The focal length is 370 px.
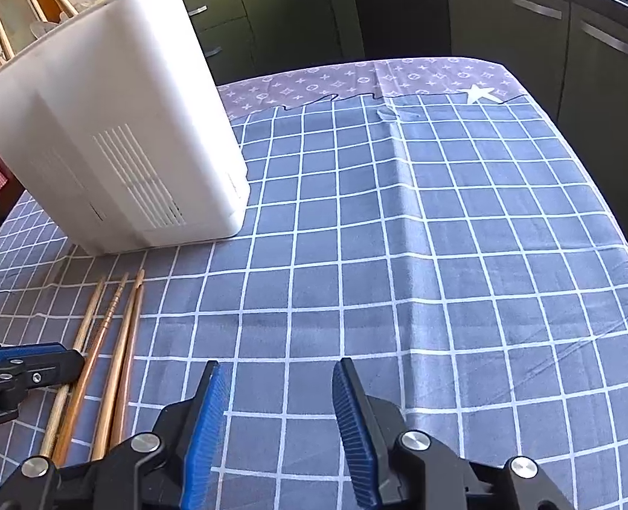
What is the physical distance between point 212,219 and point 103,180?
0.230 ft

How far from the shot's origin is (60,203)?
0.659 ft

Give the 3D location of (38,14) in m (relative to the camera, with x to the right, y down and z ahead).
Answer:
(-1.254, -1.203, 1.121)

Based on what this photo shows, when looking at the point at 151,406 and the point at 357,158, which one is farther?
the point at 357,158

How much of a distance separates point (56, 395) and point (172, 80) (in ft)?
0.63

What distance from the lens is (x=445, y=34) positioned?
2.872 feet

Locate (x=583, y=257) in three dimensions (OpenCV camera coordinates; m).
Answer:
(0.157, -0.002, 0.173)

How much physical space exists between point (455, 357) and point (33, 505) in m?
0.16

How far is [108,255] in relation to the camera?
0.25m

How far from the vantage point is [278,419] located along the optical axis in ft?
0.50

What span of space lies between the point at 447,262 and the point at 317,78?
26.6cm

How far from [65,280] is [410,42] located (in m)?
1.24

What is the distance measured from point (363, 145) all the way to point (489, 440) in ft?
0.70

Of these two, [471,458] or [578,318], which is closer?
[471,458]

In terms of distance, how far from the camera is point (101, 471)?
5.8cm

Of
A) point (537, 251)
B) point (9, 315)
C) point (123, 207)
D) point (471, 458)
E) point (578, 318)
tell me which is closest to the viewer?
point (471, 458)

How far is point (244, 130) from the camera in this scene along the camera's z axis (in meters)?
0.32

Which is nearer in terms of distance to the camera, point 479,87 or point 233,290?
point 233,290

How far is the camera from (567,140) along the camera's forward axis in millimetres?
632

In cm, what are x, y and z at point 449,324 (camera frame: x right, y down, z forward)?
(6.5, 3.2, 16.7)

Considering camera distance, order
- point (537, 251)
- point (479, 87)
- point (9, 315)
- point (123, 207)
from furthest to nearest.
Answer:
point (479, 87) → point (9, 315) → point (123, 207) → point (537, 251)

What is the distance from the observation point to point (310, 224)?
8.87 inches

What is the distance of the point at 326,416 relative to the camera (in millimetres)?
149
